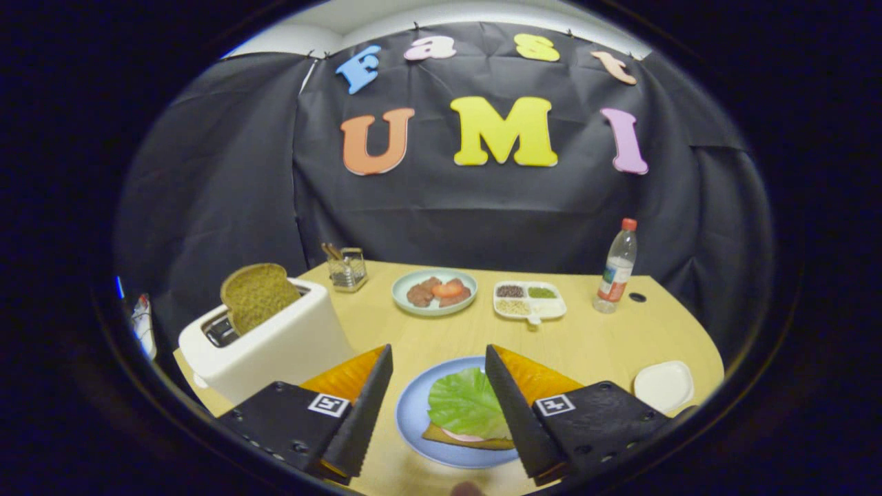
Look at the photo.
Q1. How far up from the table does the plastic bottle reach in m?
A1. It stands 0.227 meters high.

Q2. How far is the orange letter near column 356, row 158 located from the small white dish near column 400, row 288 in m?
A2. Just about 0.628 meters.

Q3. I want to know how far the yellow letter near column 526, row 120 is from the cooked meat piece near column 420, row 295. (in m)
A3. It's about 0.728 meters.

